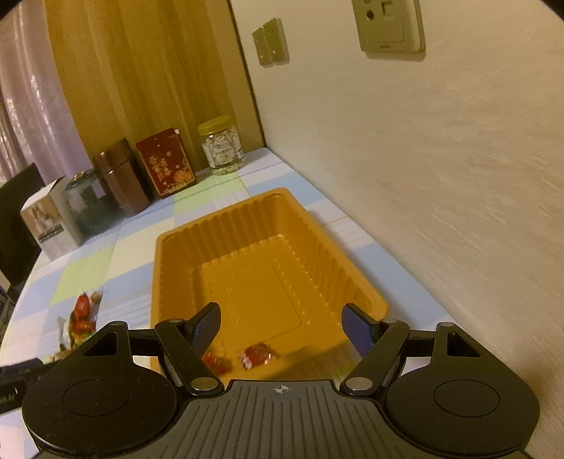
Input: the orange plastic tray at pixel column 176, row 268 further than 87 cm from cam
True or false?
Output: False
Input: What's the depth of point column 84, row 220 in this frame, in cm? Just the number.
Output: 57
Input: Say which is nearer to the lens: point column 187, row 330 or point column 453, row 100.
Output: point column 187, row 330
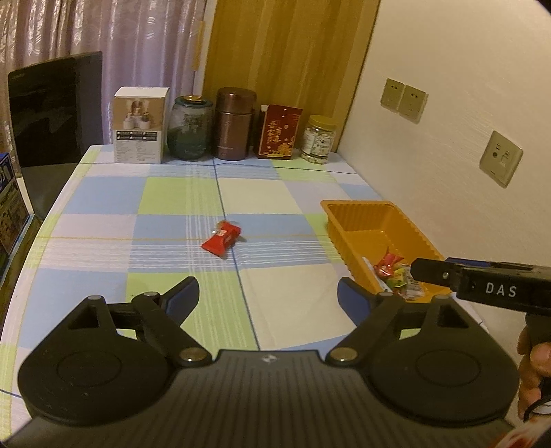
Input: the red snack packet at pixel column 221, row 238 further than 20 cm from cam
True or false?
Output: True
Input: What's the depth of the red box at pixel column 280, row 132 in this frame, in cm? Just the number.
Output: 71
